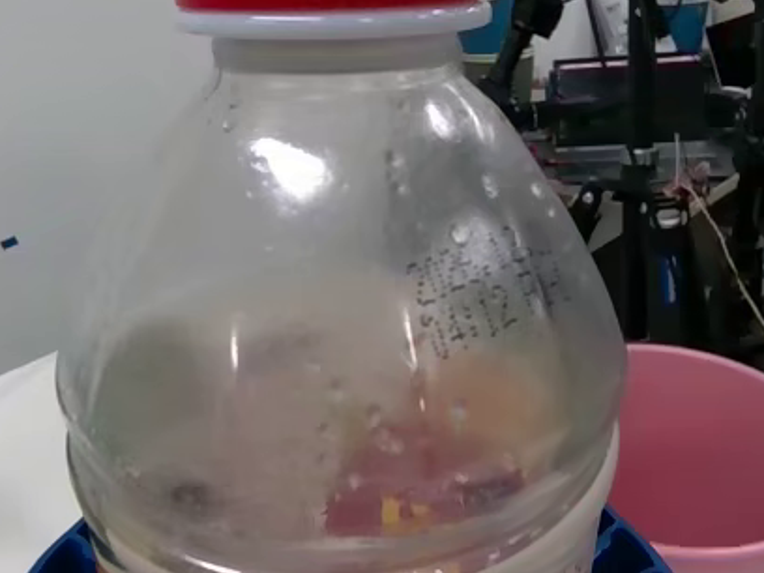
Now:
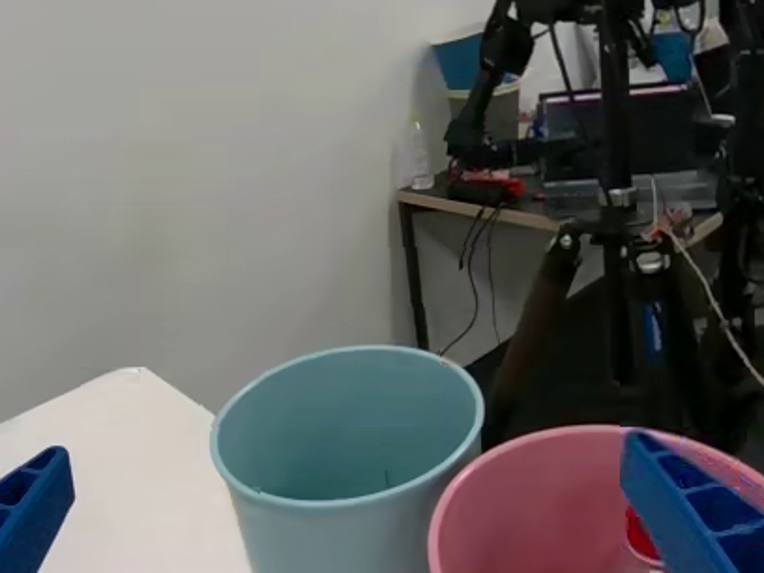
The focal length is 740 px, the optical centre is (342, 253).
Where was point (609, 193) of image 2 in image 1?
[633, 152]
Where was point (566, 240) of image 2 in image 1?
[588, 197]
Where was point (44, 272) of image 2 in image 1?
[71, 220]
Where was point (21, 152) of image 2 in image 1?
[52, 102]
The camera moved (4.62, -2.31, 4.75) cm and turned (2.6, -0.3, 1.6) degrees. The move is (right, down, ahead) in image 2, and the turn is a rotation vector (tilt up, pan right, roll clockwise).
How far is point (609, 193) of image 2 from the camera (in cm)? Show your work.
Match in image 1: (633, 152)
Lens distortion: small
With the camera's turn undone = (633, 152) rotated by (-2.6, 0.3, -1.6) degrees = (633, 178)
Parallax in x = 633 − 609 = 24 px
Pixels from centre = 633 − 342 = 291 px
Depth = (focal length × move right − pixels from centre × move ahead) ÷ parallax = (740 × 4.62 − 291 × 4.75) ÷ 24 = (3418.8 − 1382.25) ÷ 24 = 2036.55 ÷ 24 = 84.9 cm
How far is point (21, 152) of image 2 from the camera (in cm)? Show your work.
Match in image 1: (52, 102)
Lens distortion: small
With the camera's turn undone = (52, 102) rotated by (-2.6, 0.3, -1.6) degrees = (55, 145)
Parallax in x = 55 − 21 = 34 px
Pixels from centre = 55 − 342 = -287 px
Depth = (focal length × move right − pixels from centre × move ahead) ÷ parallax = (740 × 4.62 − (-287) × 4.75) ÷ 34 = (3418.8 − (-1363.25)) ÷ 34 = 4782.05 ÷ 34 = 140.6 cm
